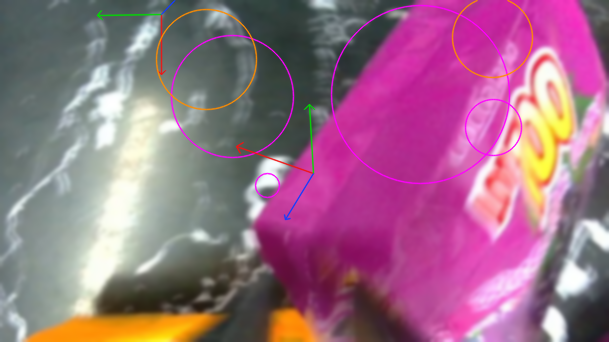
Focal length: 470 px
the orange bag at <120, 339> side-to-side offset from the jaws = Left: 3.2 inches.
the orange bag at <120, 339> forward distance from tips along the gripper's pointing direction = 0.5 inches.
